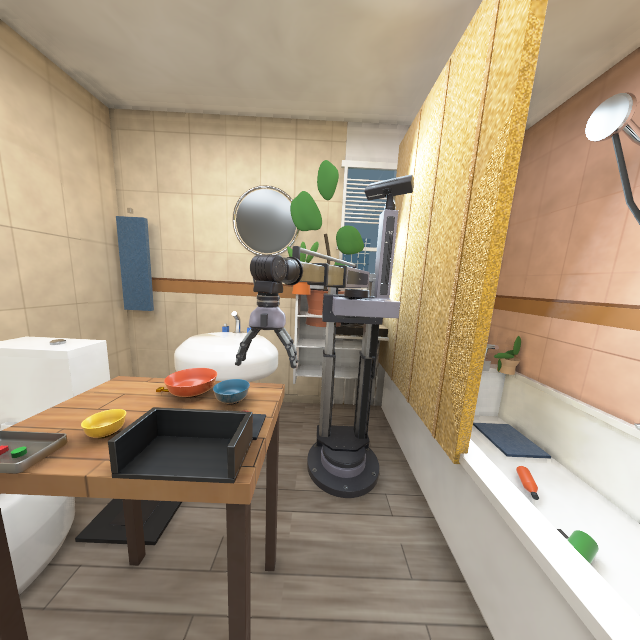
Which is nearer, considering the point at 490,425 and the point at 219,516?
the point at 219,516

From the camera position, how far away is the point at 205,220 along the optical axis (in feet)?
6.649

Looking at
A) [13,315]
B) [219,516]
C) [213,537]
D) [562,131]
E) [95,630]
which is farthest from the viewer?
[562,131]

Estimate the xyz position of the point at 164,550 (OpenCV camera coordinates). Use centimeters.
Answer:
(-69.4, 102.9, 101.1)

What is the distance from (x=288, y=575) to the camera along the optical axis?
0.947 m

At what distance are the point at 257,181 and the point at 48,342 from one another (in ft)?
5.760

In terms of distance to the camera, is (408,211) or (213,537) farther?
(408,211)

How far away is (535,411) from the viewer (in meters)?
1.670

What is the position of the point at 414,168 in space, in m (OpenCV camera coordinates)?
(0.607, -0.973, 1.455)

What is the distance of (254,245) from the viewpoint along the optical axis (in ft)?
6.741

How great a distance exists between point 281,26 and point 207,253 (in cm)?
153.1

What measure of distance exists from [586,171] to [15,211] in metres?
3.513

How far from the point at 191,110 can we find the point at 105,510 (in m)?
2.777

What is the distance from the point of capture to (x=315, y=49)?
4.335ft

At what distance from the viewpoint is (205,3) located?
1126 mm

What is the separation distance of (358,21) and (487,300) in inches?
61.69

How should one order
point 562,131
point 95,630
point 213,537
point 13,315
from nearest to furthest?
point 95,630, point 213,537, point 13,315, point 562,131

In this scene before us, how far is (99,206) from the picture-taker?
6.059 ft

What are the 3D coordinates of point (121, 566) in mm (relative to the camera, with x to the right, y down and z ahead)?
(-831, 1032, 949)

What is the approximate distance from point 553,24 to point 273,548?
2796 millimetres

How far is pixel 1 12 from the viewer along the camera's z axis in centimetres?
121.2

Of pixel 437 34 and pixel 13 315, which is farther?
pixel 13 315

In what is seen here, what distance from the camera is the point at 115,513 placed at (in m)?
1.134
